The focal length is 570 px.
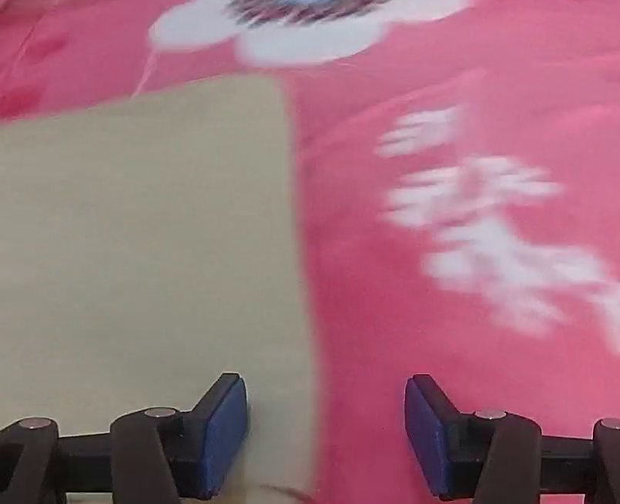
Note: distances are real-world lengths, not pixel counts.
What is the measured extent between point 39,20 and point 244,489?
0.515 metres

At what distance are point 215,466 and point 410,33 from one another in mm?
351

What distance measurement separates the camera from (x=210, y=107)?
297mm

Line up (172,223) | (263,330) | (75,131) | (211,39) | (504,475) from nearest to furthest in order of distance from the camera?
(504,475) → (263,330) → (172,223) → (75,131) → (211,39)

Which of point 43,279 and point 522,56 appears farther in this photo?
point 522,56

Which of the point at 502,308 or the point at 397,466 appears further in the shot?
the point at 502,308

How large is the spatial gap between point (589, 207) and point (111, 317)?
0.202m

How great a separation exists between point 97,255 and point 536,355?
0.173 m

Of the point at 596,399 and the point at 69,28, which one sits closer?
the point at 596,399

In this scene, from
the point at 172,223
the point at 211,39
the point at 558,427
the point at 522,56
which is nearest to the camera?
the point at 558,427

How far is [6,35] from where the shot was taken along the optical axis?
482 mm

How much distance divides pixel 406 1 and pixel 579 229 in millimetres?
280

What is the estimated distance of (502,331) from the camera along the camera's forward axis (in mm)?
193

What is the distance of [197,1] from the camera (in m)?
0.471

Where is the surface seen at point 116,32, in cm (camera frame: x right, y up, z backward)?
(-16.6, 18.6, -45.0)

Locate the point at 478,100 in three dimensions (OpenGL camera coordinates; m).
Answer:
(0.093, 0.084, -0.304)

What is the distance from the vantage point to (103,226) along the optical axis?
238mm

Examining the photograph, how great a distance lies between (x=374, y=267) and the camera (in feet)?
0.721

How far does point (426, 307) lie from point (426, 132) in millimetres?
114

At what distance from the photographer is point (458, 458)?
93mm

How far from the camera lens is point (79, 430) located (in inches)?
6.63

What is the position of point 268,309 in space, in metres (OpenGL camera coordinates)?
(-0.014, -0.020, -0.197)

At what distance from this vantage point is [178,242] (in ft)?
0.742
